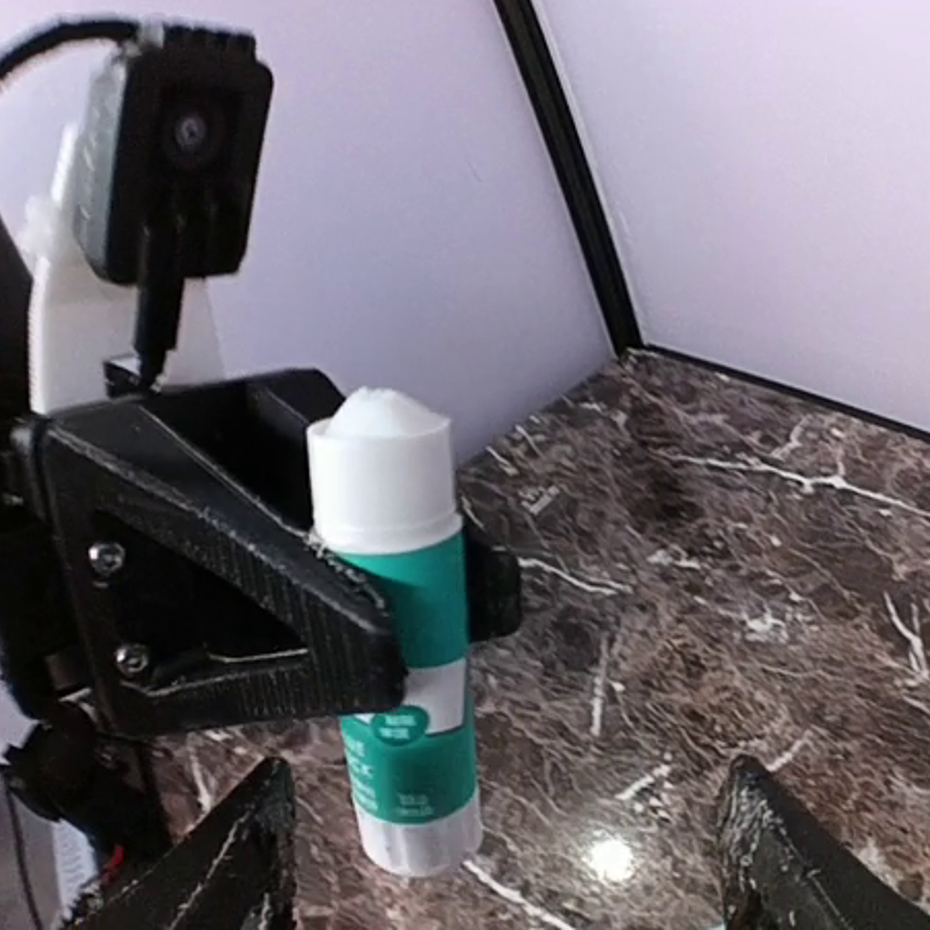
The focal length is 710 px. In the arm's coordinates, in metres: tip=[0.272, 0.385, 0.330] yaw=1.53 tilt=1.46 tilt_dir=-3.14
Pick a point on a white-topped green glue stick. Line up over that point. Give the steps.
White-topped green glue stick: at (388, 518)
Going straight down, the gripper lands: below the picture
Gap right in the picture ≈ -0.006 m
Gap up in the picture ≈ 0.027 m
Picture right, in the arm's axes = (cos(yaw), sin(yaw)) = (cos(1.53), sin(1.53)) = (0.041, 0.999)
Picture up, in the arm's axes = (-sin(yaw), cos(yaw)) = (-0.999, 0.041)
Move = gap right × picture right + gap up × picture up = -0.006 × (0.041, 0.999) + 0.027 × (-0.999, 0.041) = (-0.027, -0.005) m
New position = tip + move = (0.272, 0.385) + (-0.027, -0.005) = (0.245, 0.380) m
Distance to move = √((-0.027)² + (-0.005)²) = 0.027 m
Lined up already (within 0.02 m)? 0.027 ≥ 0.02, so no
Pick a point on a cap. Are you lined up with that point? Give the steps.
Cap: at (384, 454)
Going straight down, the gripper lands: below the picture
Gap right in the picture ≈ -0.004 m
Gap up in the picture ≈ 0.030 m
Picture right, in the arm's axes = (cos(yaw), sin(yaw)) = (cos(1.53), sin(1.53)) = (0.041, 0.999)
Picture up, in the arm's axes = (-sin(yaw), cos(yaw)) = (-0.999, 0.041)
Move = gap right × picture right + gap up × picture up = -0.004 × (0.041, 0.999) + 0.030 × (-0.999, 0.041) = (-0.030, -0.003) m
New position = tip + move = (0.272, 0.385) + (-0.030, -0.003) = (0.242, 0.382) m
Distance to move = √((-0.030)² + (-0.003)²) = 0.030 m
Lined up (within 0.02 m)? 0.030 ≥ 0.02, so no
